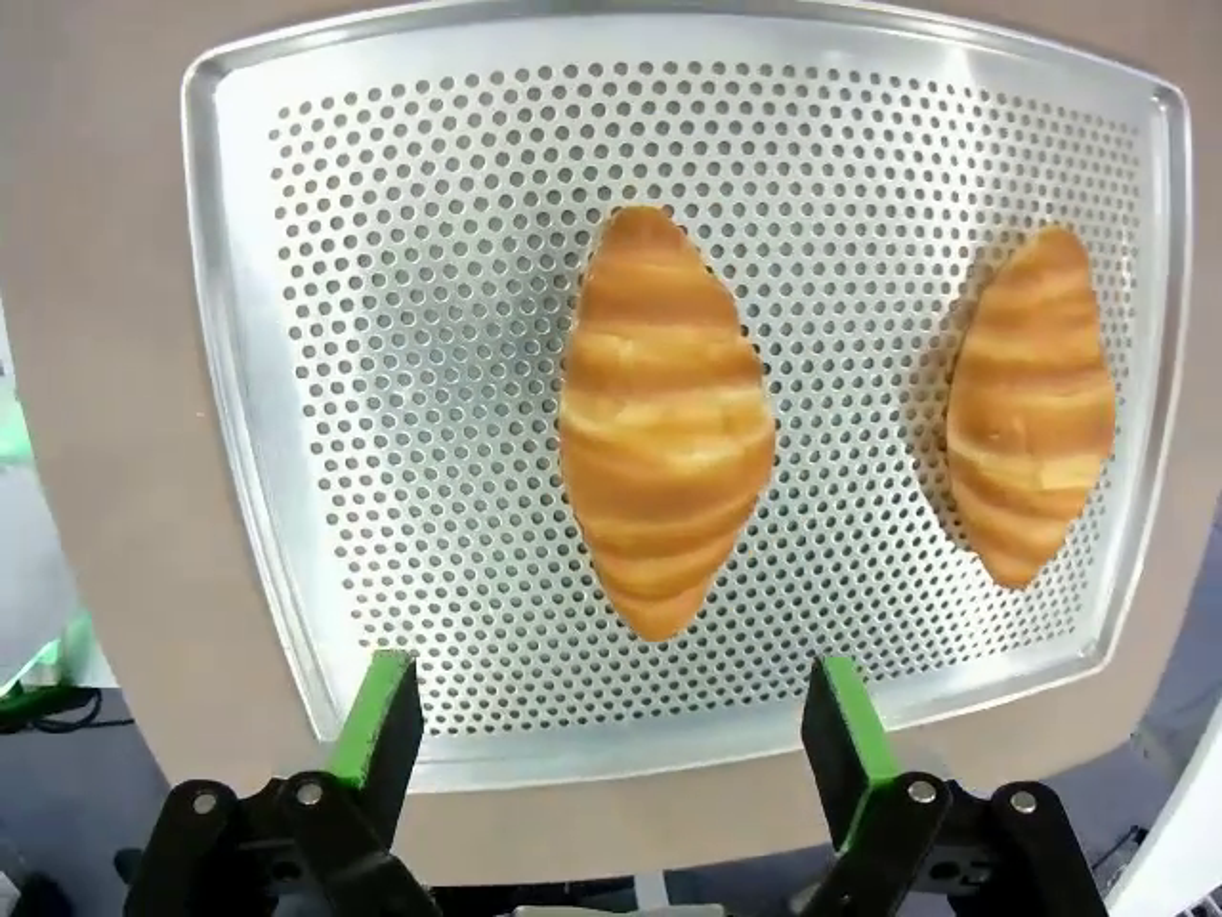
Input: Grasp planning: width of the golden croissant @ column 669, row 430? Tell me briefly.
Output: Maybe 6.4 cm.
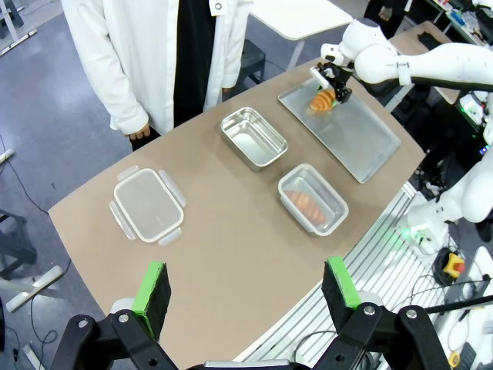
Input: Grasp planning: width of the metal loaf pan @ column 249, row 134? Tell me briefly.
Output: Maybe 18.4 cm.
